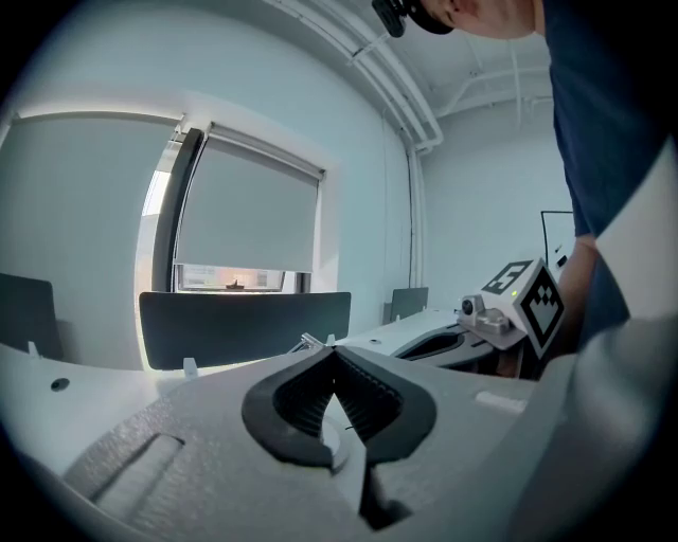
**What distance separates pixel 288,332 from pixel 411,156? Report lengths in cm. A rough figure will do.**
216

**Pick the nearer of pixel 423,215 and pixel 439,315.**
pixel 439,315

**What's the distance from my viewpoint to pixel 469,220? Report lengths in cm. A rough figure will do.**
136

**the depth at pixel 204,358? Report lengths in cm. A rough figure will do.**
36

